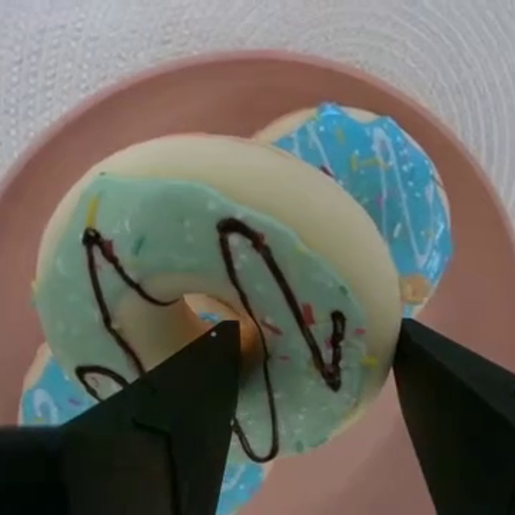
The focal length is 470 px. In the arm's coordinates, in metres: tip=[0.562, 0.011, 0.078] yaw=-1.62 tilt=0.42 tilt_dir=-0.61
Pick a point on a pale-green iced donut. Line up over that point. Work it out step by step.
Pale-green iced donut: pixel (218, 286)
Going straight down, the gripper lands at: (320, 342)
Gap right in the picture ~ -0.026 m
Gap up in the picture ~ 0.014 m
Picture right, in the arm's axes = (cos(yaw), sin(yaw)) = (cos(-1.62), sin(-1.62)) = (-0.049, -0.999)
Picture up, in the arm's axes = (-sin(yaw), cos(yaw)) = (0.999, -0.049)
Move = gap right * picture right + gap up * picture up = -0.026 * (-0.049, -0.999) + 0.014 * (0.999, -0.049) = (0.015, 0.025) m
New position = tip + move = (0.562, 0.011) + (0.015, 0.025) = (0.577, 0.036) m
Length of the move = sqrt(0.015**2 + 0.025**2) = 0.029 m
Lined up before the move (within 0.02 m)? 0.029 >= 0.02, so no
